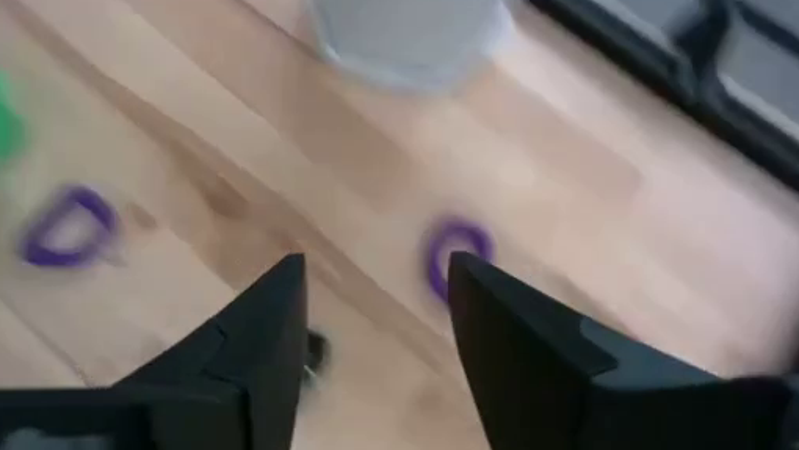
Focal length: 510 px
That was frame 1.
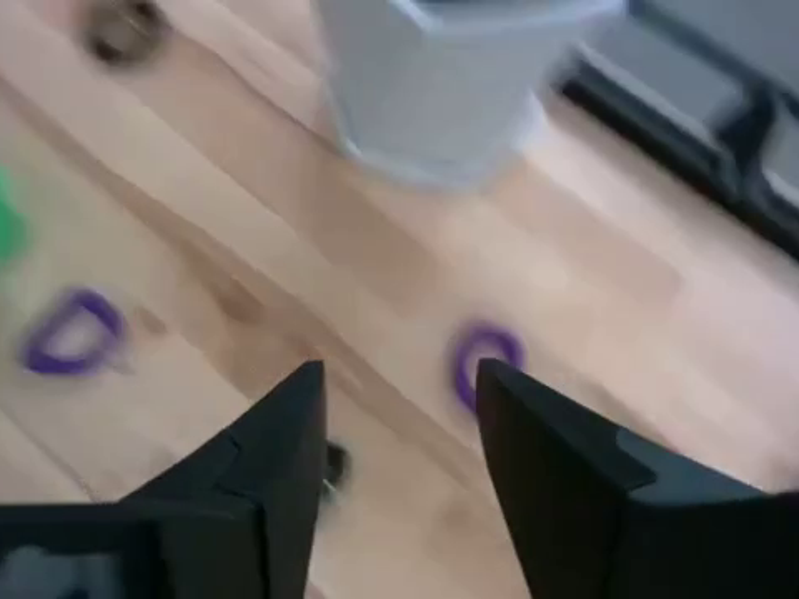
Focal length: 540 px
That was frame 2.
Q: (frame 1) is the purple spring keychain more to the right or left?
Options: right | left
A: left
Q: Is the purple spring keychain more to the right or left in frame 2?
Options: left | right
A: left
